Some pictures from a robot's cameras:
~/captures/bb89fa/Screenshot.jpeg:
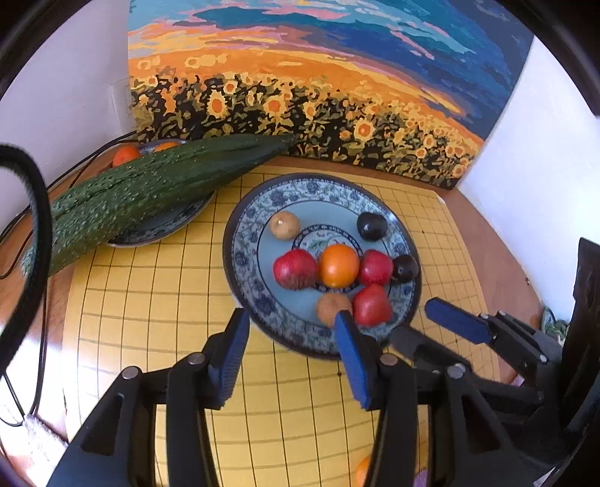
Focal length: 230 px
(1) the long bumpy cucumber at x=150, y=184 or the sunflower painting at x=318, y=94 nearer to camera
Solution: The long bumpy cucumber.
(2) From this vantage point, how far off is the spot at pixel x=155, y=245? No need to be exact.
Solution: 17 centimeters.
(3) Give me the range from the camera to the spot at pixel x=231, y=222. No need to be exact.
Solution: 17 centimeters.
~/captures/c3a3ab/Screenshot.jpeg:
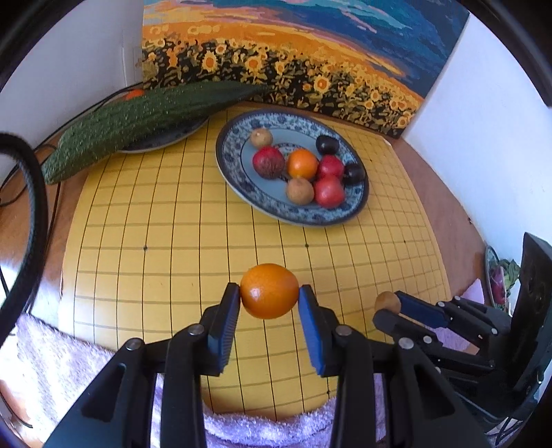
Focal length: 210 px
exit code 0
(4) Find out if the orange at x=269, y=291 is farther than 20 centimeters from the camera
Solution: No.
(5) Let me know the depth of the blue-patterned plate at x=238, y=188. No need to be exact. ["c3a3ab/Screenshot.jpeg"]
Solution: 18 centimeters.
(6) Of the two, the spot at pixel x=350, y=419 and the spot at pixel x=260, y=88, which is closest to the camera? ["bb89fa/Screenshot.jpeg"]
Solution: The spot at pixel x=350, y=419.
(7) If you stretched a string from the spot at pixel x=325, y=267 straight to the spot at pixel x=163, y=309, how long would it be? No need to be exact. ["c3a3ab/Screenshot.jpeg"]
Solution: 14 centimeters.
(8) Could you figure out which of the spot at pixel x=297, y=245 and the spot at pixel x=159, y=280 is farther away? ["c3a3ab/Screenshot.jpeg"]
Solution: The spot at pixel x=297, y=245.
